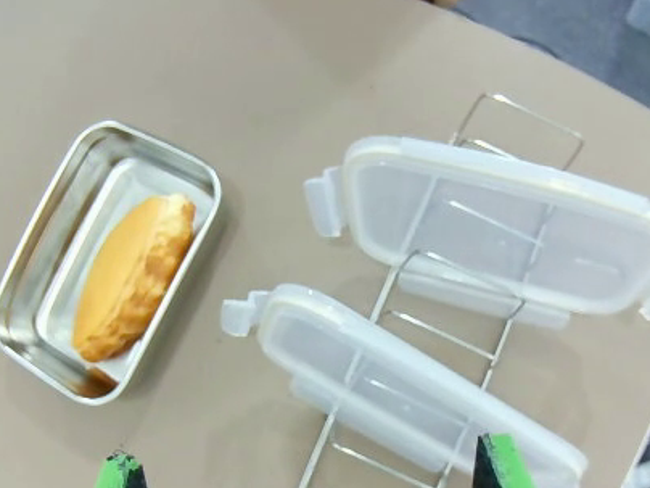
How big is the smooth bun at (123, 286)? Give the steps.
Real size: about 13.9 cm
Endpoints: (85, 358), (174, 194)
Size in the image = sqrt((174 - 85)^2 + (358 - 194)^2) = 187 px
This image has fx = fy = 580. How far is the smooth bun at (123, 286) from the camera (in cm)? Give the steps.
Distance = focal length * real size / size in the image = 580 * 13.9 / 187 = 43.1 cm
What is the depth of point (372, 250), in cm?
40.3
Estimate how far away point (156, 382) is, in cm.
43.7
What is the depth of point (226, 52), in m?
0.48
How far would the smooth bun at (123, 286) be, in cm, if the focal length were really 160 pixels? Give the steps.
Distance = focal length * real size / size in the image = 160 * 13.9 / 187 = 11.9 cm
